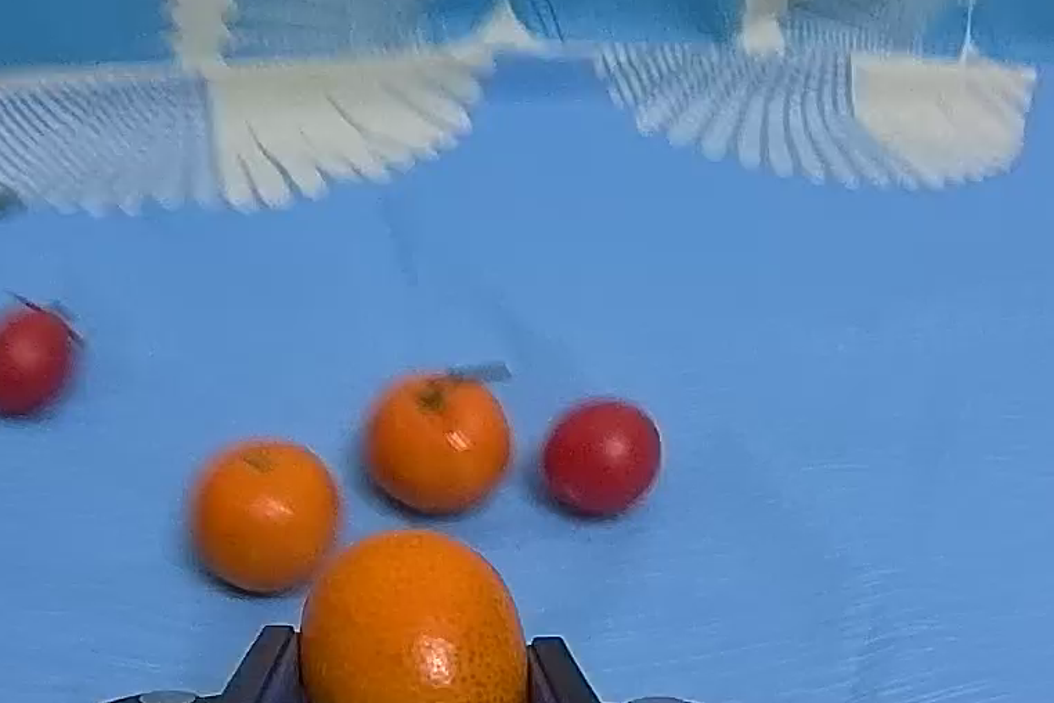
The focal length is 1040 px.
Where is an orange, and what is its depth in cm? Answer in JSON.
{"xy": [269, 504], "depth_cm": 23.9}
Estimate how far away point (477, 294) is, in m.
0.34
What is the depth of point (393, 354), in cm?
31.2
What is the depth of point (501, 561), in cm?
25.2
